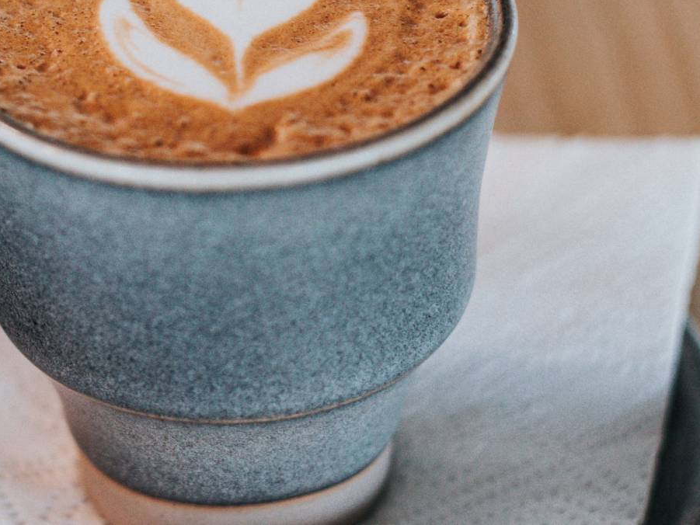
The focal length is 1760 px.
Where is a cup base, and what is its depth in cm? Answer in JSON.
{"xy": [259, 513], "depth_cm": 28.4}
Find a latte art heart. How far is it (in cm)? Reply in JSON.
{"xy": [238, 26], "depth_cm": 27.2}
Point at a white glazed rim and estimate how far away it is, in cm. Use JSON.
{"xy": [221, 173], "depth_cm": 23.0}
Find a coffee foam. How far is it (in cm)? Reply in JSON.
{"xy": [223, 25], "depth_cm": 27.3}
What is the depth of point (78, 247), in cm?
24.6
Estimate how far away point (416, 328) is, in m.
0.26
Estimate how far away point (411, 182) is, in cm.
23.9
